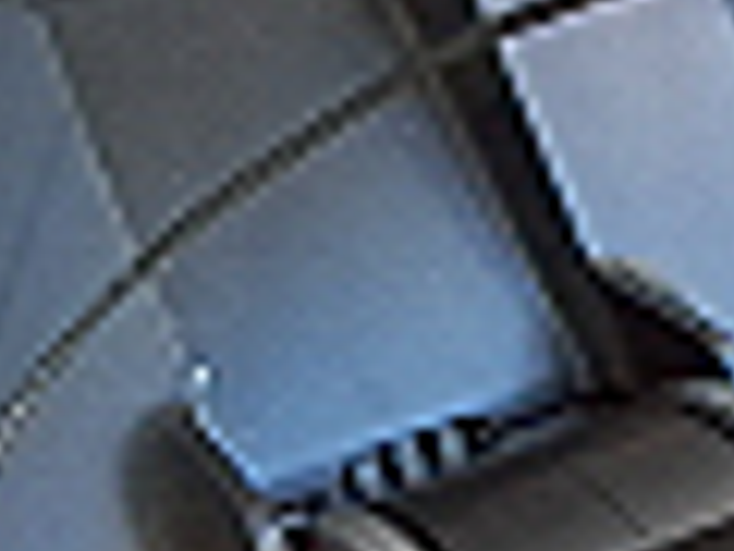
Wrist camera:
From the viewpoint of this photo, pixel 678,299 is 20 in away.
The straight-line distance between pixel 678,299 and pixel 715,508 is 5 in.
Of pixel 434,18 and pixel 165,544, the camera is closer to pixel 165,544.
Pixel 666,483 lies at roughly 16 in from the camera.
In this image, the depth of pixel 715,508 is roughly 15 in.
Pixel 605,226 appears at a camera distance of 20 in.
